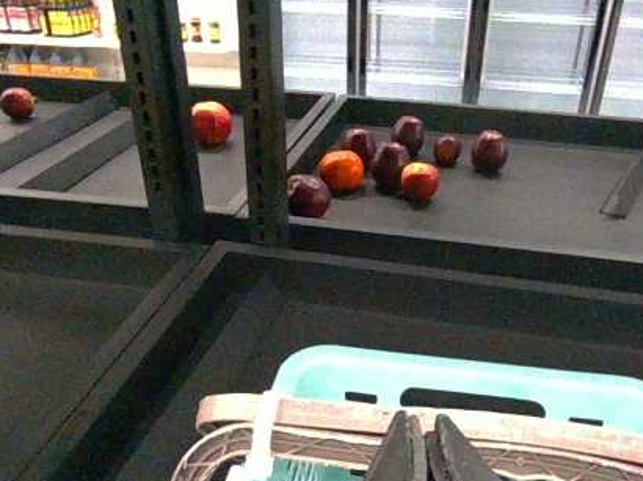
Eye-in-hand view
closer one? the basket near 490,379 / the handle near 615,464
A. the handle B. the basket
A. the handle
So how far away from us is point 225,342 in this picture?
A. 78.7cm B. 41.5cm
A. 78.7cm
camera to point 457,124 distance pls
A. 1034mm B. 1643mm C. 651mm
B. 1643mm
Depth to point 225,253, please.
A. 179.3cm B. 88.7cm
B. 88.7cm
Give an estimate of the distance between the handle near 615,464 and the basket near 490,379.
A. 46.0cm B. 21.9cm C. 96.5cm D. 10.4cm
B. 21.9cm
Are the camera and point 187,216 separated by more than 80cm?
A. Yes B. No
A. Yes
